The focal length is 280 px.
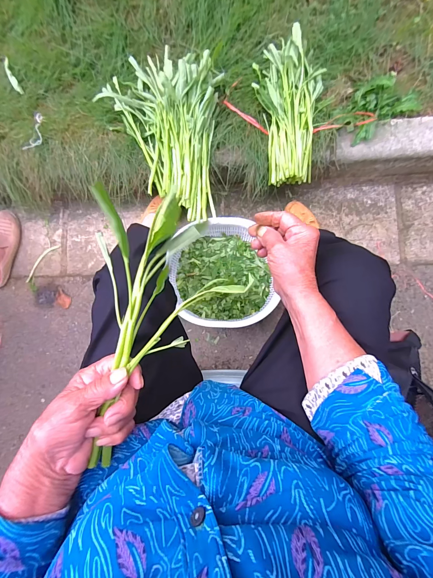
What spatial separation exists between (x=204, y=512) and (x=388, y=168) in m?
0.929

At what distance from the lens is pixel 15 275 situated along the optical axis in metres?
0.851

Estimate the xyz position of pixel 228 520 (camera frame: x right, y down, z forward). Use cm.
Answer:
(0.9, 16.6, 20.1)

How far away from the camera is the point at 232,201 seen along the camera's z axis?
85.4 cm

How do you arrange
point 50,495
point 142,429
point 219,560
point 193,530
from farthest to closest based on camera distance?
point 142,429 > point 50,495 > point 193,530 > point 219,560

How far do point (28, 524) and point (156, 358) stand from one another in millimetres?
206

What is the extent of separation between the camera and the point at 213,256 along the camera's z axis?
0.790 m

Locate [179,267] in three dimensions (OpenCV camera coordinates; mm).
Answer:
(-105, -63, 807)

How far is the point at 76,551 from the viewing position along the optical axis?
0.205 m

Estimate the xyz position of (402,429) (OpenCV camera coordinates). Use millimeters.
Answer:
(179, 135, 269)

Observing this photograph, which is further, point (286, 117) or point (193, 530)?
point (286, 117)

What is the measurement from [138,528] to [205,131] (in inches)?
29.41

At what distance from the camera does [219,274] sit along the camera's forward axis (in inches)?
30.05

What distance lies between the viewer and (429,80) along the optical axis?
0.821 meters

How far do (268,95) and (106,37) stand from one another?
0.494 meters

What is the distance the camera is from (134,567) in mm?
182

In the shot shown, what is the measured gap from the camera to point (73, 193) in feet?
2.550

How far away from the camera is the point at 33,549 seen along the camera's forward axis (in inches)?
9.47

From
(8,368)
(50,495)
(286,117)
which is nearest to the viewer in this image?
(50,495)

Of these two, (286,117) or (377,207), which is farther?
(377,207)

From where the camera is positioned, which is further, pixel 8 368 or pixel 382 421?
pixel 8 368

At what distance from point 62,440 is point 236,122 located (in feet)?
2.396

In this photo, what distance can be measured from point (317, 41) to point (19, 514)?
1.121 m
